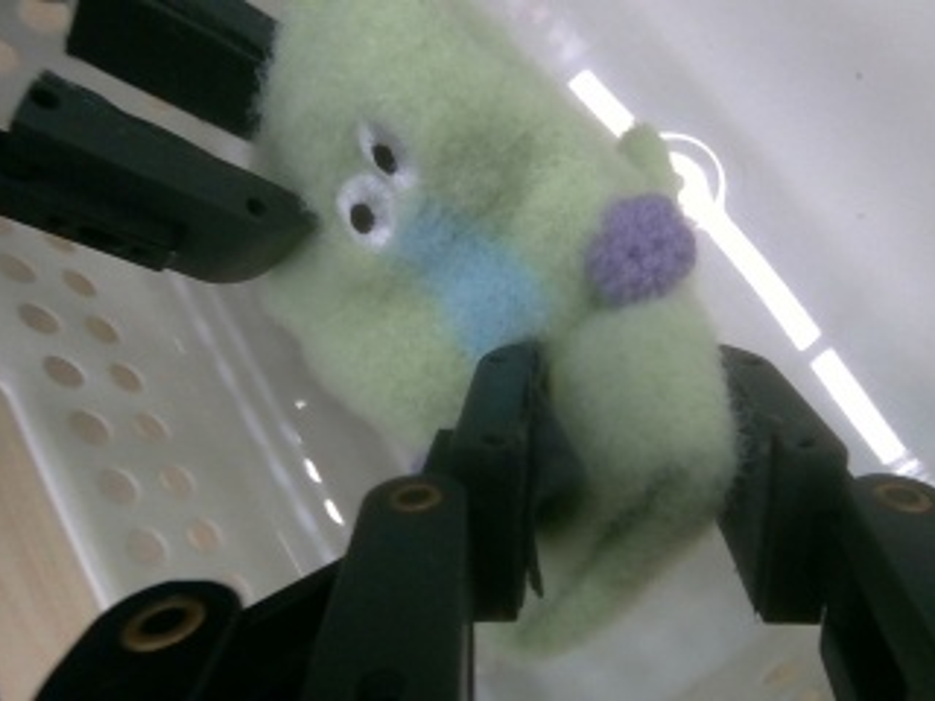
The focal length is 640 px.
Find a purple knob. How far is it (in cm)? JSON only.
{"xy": [641, 249], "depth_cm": 9.5}
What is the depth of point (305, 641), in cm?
6.1
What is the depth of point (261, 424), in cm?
17.1
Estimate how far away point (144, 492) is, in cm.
13.9
